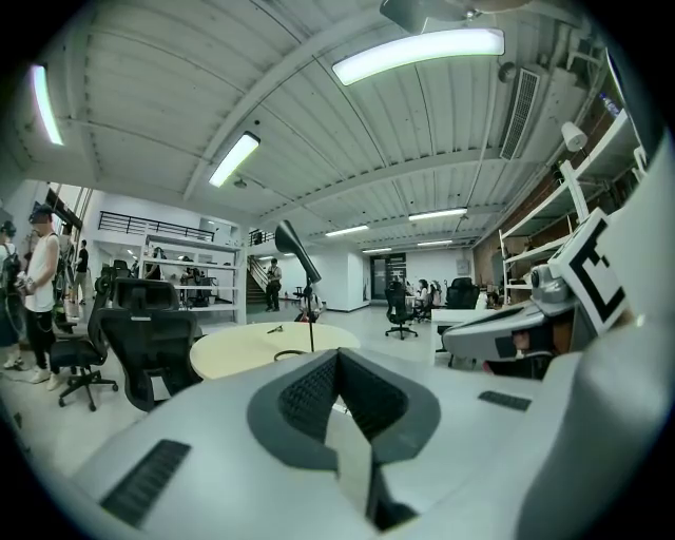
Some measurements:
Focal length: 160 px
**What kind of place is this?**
A large indoor workspace or office

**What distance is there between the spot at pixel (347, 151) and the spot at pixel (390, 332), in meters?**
Around 3.64 m

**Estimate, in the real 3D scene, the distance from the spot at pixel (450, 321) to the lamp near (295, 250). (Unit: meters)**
Around 1.53 m

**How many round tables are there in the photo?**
There is one round table.

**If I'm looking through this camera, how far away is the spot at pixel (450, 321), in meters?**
Around 1.30 m

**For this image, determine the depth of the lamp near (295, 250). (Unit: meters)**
Around 0.70 m

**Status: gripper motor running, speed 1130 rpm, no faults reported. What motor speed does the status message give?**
The status message gives a motor speed of 1130 rpm.

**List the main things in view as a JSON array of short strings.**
["office chairs", "round table", "black desk lamp", "shelves", "ceiling lights", "people", "staircase", "black and white marker"]

